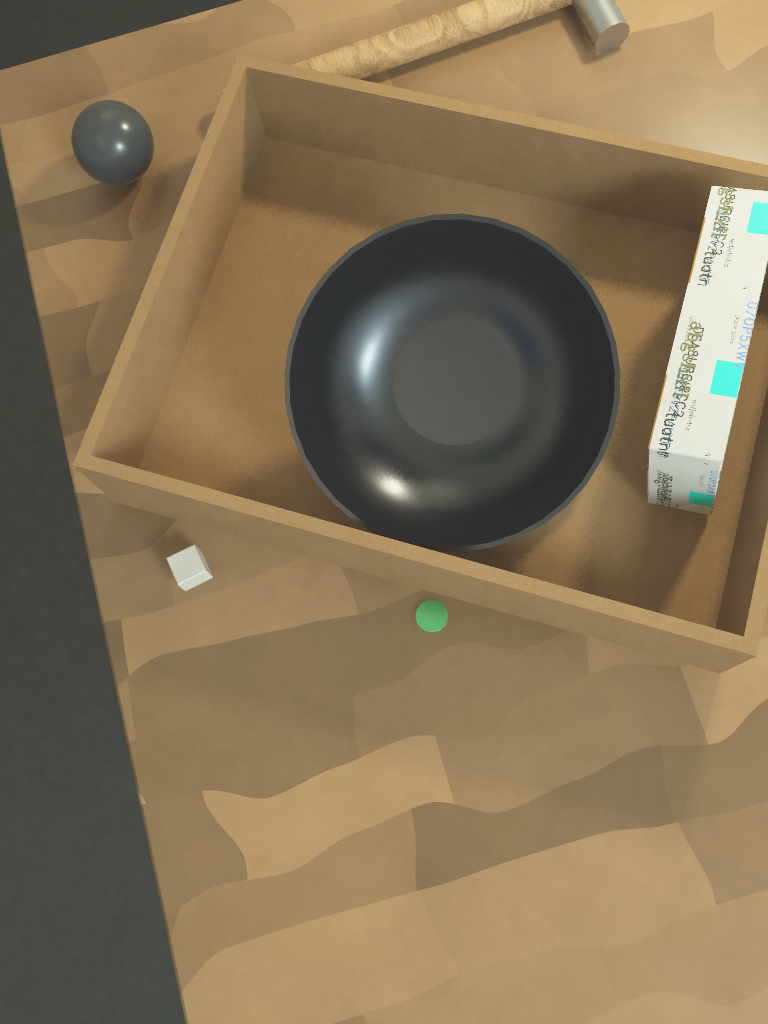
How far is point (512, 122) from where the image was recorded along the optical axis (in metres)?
0.62

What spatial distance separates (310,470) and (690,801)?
0.29 m

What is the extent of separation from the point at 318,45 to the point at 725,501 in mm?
453

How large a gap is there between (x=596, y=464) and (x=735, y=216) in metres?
0.17

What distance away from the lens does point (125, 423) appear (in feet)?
2.01

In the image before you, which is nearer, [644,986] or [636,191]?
[644,986]

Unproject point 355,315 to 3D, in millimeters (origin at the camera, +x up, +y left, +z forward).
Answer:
(117, 17, 584)

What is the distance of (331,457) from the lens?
0.59 metres

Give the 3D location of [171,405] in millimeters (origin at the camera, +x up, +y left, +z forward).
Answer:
(72, 144, 663)

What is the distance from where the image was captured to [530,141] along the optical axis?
63.5cm

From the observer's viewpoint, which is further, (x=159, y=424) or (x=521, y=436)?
(x=159, y=424)

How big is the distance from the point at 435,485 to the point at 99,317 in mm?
275

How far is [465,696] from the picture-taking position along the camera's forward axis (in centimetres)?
59.9

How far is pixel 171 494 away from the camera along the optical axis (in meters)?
0.57

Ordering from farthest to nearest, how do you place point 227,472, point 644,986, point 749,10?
point 749,10, point 227,472, point 644,986

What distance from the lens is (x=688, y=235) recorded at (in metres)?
0.67

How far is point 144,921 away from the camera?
129.2cm
